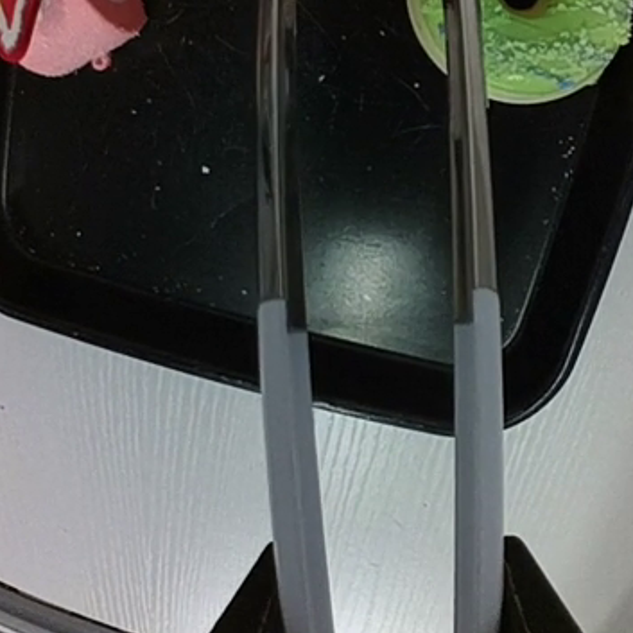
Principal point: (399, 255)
(1) Along the camera's axes (x right, y down, z forward), how many centimetres is the pink roll cake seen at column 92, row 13 from the gripper's fingertips in x, in y, and in z? Make each value positive if it lies on that axis's positive side of the fingertips.
Solution: (-9.0, -12.4, 6.4)
